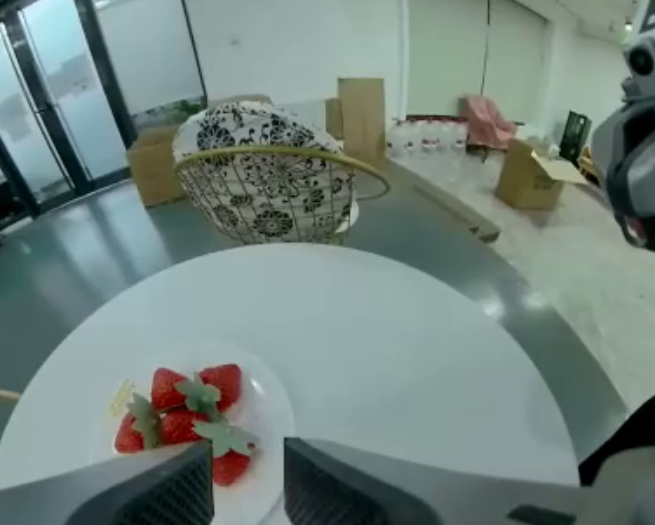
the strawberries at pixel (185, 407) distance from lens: 0.14 metres
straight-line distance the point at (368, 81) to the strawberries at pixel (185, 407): 3.42 metres
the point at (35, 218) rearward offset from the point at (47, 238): 0.33 metres
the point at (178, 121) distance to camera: 2.53 metres
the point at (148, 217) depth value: 1.88 metres
